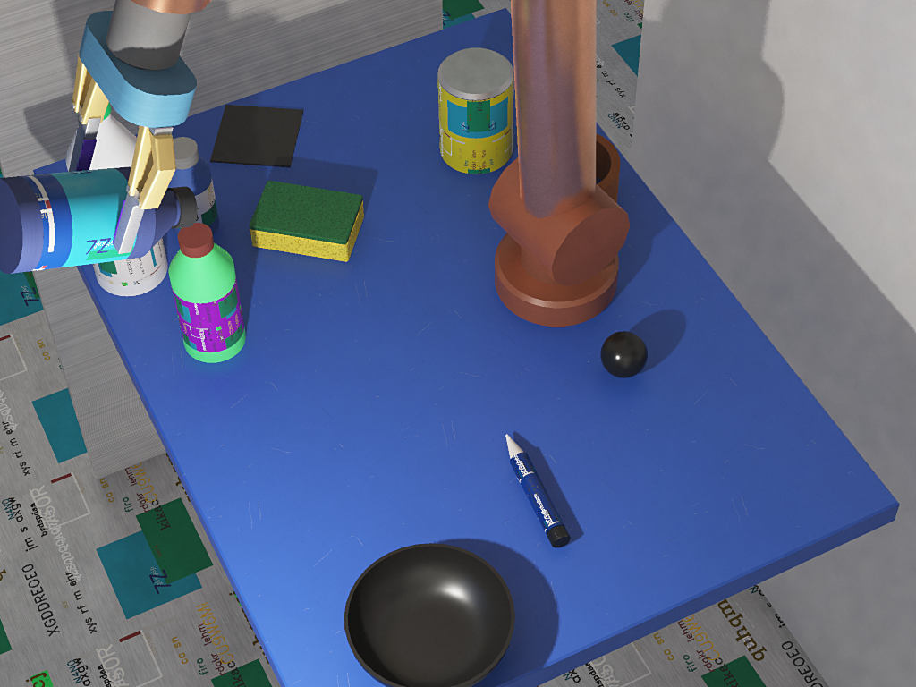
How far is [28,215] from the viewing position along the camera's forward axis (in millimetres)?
1182

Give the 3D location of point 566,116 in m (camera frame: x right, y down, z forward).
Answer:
(0.090, -0.188, 1.453)

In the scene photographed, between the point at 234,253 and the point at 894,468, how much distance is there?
2.462 ft

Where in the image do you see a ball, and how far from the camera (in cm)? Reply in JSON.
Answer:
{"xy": [623, 354], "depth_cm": 156.9}

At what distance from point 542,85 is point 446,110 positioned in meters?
0.295

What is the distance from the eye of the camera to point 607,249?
1596 millimetres

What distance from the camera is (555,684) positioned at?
2.281 metres

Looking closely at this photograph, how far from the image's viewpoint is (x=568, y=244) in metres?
1.551

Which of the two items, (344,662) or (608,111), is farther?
(608,111)

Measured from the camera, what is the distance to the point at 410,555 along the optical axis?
4.741 feet

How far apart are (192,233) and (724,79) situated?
69.0 centimetres

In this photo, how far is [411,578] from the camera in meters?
1.452

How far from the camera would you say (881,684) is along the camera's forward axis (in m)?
2.127

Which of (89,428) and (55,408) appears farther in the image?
(55,408)

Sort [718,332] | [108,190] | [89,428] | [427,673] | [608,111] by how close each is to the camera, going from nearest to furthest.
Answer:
[108,190] → [427,673] → [718,332] → [89,428] → [608,111]

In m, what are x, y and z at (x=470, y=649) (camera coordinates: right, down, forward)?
(0.010, 0.249, 1.423)

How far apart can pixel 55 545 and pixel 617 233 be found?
1.155m

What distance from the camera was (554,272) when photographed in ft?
5.143

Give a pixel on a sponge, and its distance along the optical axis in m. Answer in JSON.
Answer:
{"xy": [307, 220], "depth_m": 1.686}
